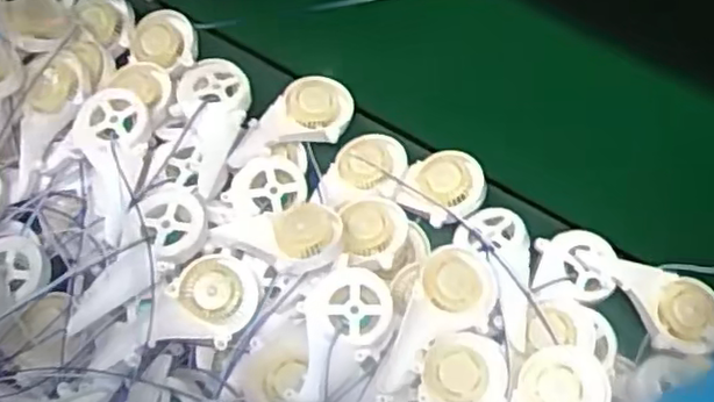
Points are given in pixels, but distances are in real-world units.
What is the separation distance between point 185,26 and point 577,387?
1.100ft

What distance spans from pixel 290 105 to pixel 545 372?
0.227 m

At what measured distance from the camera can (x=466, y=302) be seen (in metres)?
0.404

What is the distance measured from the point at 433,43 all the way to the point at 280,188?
17.1 cm

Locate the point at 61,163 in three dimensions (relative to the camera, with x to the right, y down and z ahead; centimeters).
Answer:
(-18.1, -2.3, 45.4)

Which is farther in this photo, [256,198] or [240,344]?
[256,198]

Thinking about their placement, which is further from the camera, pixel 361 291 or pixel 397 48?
pixel 397 48

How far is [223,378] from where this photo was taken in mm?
396

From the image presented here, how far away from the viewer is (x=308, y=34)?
0.529 meters

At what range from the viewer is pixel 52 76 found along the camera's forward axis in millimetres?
466

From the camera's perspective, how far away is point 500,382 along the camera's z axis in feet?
1.276

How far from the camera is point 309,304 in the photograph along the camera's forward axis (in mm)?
394

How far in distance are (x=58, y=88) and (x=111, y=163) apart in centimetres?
7.5

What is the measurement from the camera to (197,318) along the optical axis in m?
0.401

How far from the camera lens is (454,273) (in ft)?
1.324

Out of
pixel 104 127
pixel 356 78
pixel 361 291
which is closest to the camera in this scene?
pixel 361 291

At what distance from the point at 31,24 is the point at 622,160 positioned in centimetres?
39.4

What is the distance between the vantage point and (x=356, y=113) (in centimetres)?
49.4

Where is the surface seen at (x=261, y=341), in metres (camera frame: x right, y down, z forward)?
(-0.051, 0.075, 0.397)

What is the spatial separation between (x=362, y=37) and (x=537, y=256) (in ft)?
0.662

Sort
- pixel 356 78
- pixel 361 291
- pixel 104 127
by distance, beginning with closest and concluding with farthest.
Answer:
1. pixel 361 291
2. pixel 104 127
3. pixel 356 78

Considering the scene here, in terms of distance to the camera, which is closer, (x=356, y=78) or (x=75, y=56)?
(x=75, y=56)

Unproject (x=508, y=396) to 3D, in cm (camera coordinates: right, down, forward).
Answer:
(7.8, 10.1, 38.3)
